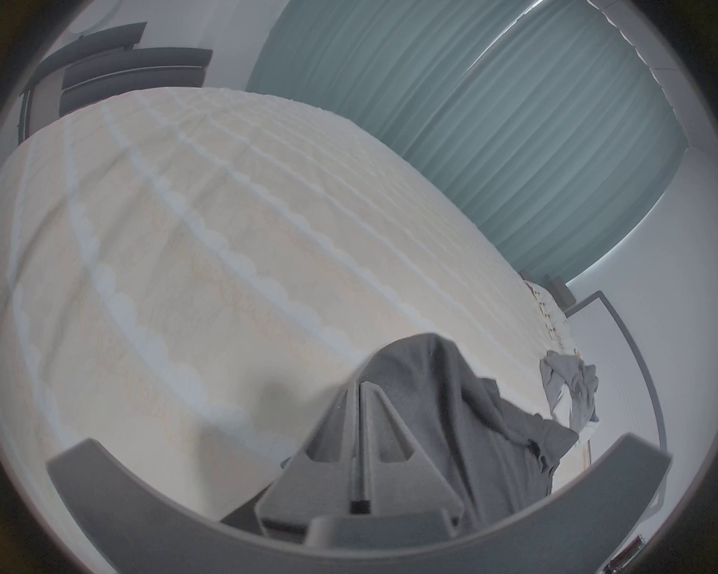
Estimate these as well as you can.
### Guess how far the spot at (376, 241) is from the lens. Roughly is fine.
Estimated at 23 centimetres.

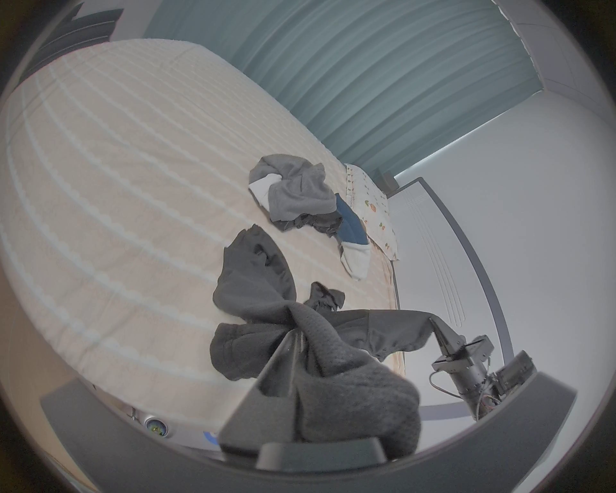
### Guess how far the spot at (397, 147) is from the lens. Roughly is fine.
Estimated at 129 centimetres.

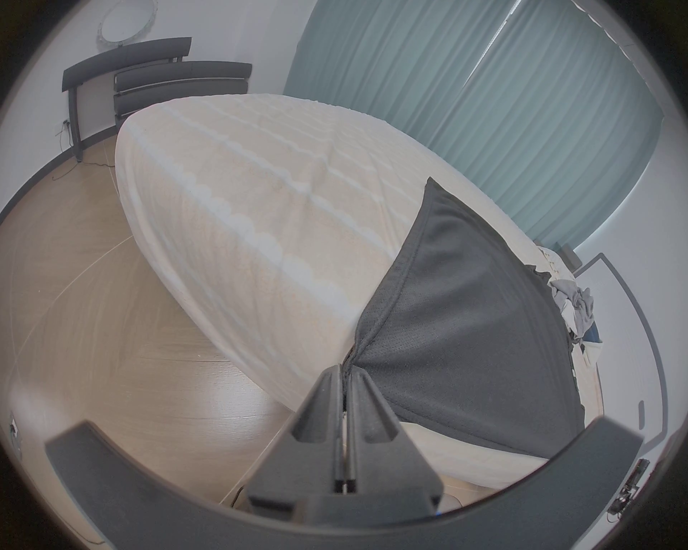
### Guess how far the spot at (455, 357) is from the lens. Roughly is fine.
Estimated at 13 centimetres.

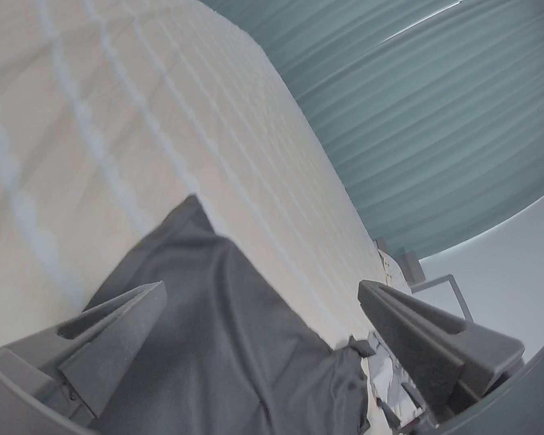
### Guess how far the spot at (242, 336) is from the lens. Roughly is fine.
Estimated at 19 centimetres.

